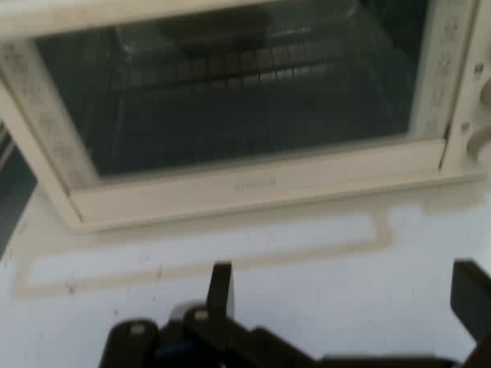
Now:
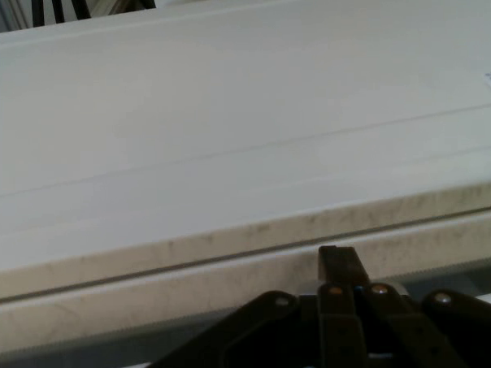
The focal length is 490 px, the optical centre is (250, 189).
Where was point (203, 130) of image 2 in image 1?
out of view
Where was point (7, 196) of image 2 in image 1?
out of view
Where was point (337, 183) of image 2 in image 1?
out of view
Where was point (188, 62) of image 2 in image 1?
out of view
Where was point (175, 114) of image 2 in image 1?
out of view
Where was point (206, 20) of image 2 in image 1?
out of view
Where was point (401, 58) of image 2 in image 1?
out of view
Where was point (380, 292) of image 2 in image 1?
on the gripper
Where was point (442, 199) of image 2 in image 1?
out of view
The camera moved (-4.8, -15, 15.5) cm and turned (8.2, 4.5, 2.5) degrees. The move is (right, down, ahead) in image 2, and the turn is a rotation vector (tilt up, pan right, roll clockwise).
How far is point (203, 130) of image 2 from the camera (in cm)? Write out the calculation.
Match in image 1: out of view, so can't triangulate
Depth by eye ~ 27.3 cm
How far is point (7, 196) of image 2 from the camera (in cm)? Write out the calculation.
Match in image 1: out of view, so can't triangulate
Depth by eye ~ 24.4 cm
